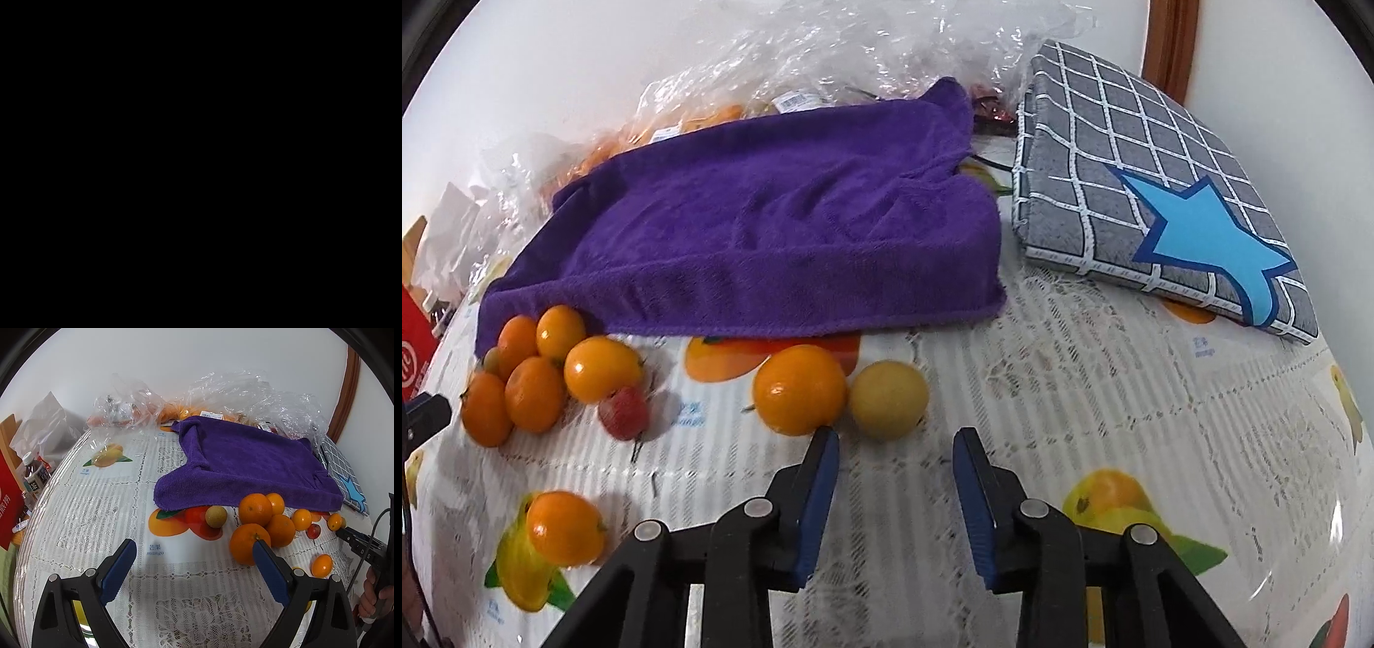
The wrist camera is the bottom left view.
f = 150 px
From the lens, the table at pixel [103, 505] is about 16.1cm away.
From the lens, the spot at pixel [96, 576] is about 6.0cm away.
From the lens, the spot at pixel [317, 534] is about 16.2cm away.
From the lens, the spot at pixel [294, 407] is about 32.3cm away.
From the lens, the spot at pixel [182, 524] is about 16.2cm away.
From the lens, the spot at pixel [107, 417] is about 24.0cm away.
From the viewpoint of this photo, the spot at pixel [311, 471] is 29.2cm away.
